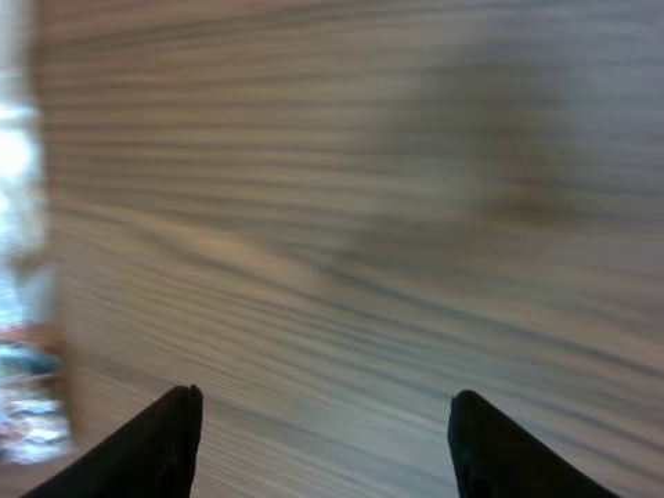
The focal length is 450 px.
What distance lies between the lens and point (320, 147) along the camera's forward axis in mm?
149

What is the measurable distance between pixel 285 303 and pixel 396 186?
0.060 meters

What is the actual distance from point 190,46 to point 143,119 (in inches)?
1.35

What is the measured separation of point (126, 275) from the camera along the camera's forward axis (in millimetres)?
192

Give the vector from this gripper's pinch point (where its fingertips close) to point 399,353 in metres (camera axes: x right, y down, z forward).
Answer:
(0.024, 0.002, 0.061)

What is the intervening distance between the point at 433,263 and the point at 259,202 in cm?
6.5

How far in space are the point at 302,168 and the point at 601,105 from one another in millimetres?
89

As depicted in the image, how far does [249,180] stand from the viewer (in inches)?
6.33

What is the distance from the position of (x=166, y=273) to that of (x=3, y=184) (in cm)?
8.2

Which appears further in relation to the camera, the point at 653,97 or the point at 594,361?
the point at 594,361

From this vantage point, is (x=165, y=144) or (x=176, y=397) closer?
(x=176, y=397)

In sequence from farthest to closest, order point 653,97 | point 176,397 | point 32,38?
point 32,38
point 653,97
point 176,397

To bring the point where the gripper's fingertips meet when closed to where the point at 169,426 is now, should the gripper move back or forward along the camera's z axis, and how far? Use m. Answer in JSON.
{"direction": "back", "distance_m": 0.017}

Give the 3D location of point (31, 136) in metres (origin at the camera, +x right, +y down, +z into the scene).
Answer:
(-0.129, -0.048, 0.190)

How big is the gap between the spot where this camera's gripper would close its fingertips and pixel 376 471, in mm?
93

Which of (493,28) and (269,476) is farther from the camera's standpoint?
(269,476)

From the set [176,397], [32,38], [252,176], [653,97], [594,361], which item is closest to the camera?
[176,397]

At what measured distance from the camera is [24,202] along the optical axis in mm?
195

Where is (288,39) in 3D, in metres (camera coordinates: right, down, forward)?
(-0.014, -0.068, 0.144)

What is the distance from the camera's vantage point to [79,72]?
17.6 cm

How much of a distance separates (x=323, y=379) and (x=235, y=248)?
0.059 metres

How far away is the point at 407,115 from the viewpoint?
0.450 ft

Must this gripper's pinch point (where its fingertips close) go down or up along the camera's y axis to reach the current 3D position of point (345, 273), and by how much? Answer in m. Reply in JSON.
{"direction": "up", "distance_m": 0.026}

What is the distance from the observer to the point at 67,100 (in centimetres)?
18.1

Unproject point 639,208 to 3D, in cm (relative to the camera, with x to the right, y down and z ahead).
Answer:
(8.4, -1.1, 12.2)

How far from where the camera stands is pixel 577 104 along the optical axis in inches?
4.77

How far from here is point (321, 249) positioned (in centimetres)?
15.8
